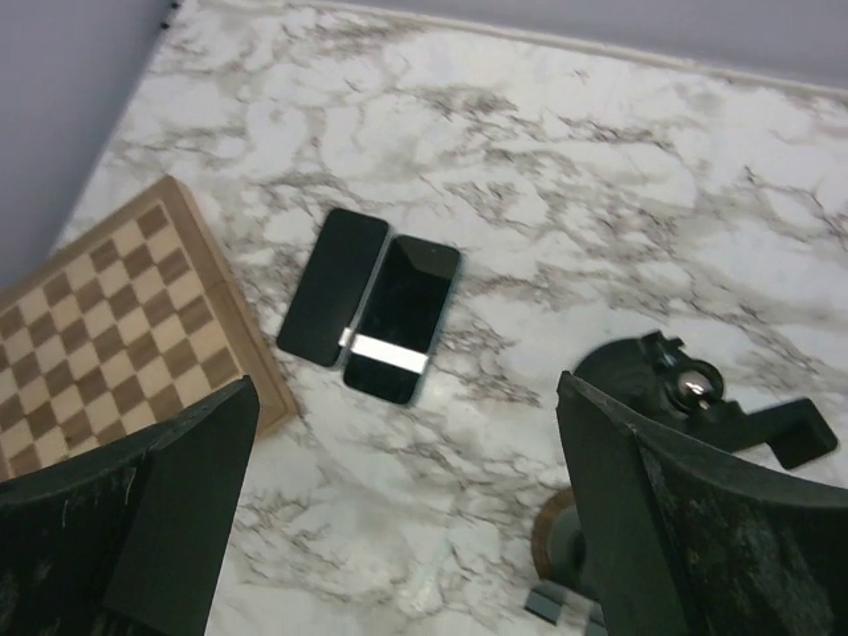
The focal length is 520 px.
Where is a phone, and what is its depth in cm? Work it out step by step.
Location: (414, 284)
Opposite edges: (375, 395), (426, 242)
Span in pixels = √((426 − 375)² + (395 − 242)²) = 161 px
Actual span ≈ 14.3 cm
Depth = focal length × actual span / span in pixels = 520 × 14.3 / 161 = 46.2 cm
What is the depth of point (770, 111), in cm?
43.9
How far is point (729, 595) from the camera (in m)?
0.07
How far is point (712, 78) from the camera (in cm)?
45.7
